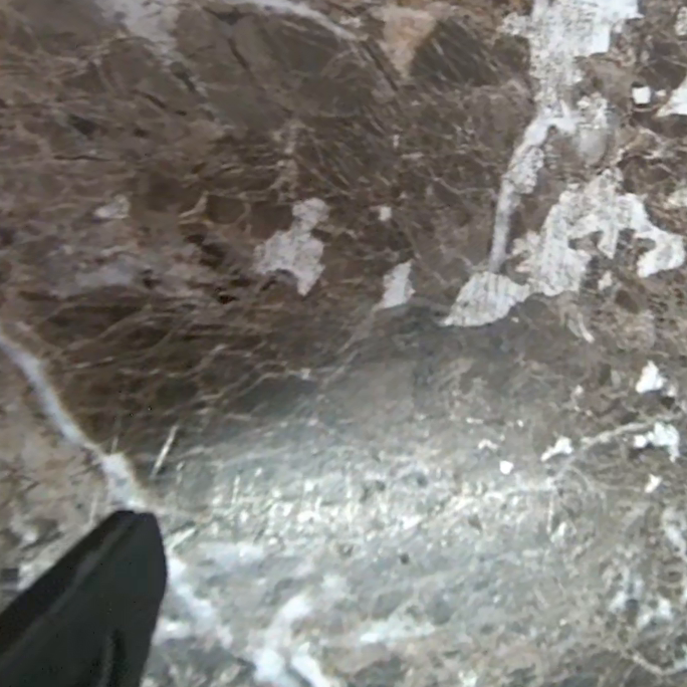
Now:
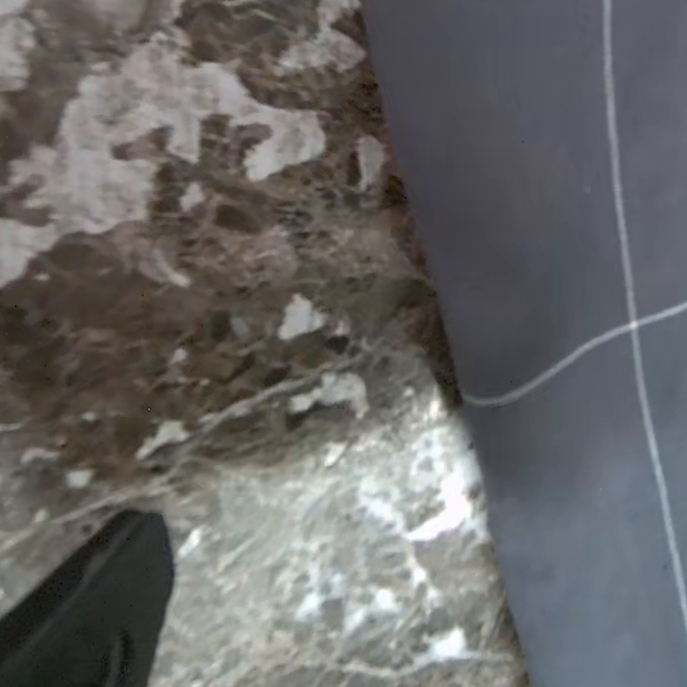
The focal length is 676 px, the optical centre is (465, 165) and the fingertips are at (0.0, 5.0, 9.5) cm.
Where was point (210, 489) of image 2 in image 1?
[578, 493]
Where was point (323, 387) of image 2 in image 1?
[654, 432]
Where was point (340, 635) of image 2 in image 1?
[633, 630]
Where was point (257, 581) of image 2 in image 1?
[591, 572]
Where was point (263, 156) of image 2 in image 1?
[648, 261]
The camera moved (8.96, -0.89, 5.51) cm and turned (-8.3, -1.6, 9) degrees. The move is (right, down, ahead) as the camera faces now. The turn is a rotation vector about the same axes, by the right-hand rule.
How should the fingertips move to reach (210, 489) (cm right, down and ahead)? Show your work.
Same point in image 1: (578, 493)
Lens distortion: small
Corrected for the turn = (578, 493) rotated by (8.3, 1.6, -9) degrees = (631, 360)
Shift in x = 631 - 210 = 421 px
Pixels from centre = 631 - 465 = 166 px
Depth = (focal length * move right - pixels from centre * move ahead) / shift = (676 * 8.96 - 166 * 5.51) / 421 = (6056.96 - 914.66) / 421 = 5142.3 / 421 = 12.2 cm
Right of the camera ≈ -4.6 cm
Down from the camera ≈ 5.5 cm
From the fingertips = (right, down, depth) - fingertips = (-4.6, 5.5, 12.2) - (0.0, 5.0, 9.5) = (-4.6, 0.5, 2.7) cm
If I closed now, would that point be between the fingertips? no
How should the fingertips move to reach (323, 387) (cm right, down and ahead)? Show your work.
Same point in image 1: (654, 432)
Lens distortion: small
Corrected for the turn = (654, 432) rotated by (8.3, 1.6, -9) degrees = (697, 294)
Shift in x = 697 - 323 = 374 px
Pixels from centre = 697 - 465 = 232 px
Depth = (focal length * move right - pixels from centre * move ahead) / shift = (676 * 8.96 - 232 * 5.51) / 374 = (6056.96 - 1278.32) / 374 = 4778.64 / 374 = 12.8 cm
Right of the camera ≈ -2.7 cm
Down from the camera ≈ 3.9 cm
From the fingertips = (right, down, depth) - fingertips = (-2.7, 3.9, 12.8) - (0.0, 5.0, 9.5) = (-2.7, -1.1, 3.3) cm
If I closed now, would that point be between the fingertips? no
